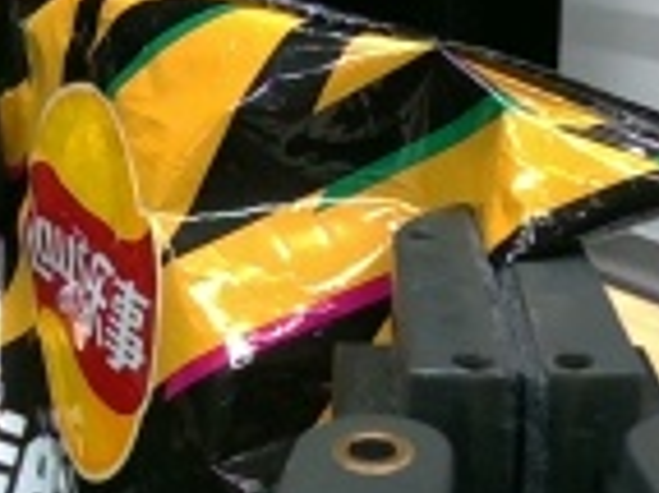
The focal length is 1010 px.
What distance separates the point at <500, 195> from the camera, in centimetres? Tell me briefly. Close to 12.3 centimetres.
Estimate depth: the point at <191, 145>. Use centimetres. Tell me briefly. Estimated at 15.1 centimetres.
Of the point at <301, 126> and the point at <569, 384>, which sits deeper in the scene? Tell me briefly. Farther: the point at <301, 126>
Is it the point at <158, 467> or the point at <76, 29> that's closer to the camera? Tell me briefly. The point at <158, 467>, it seems.
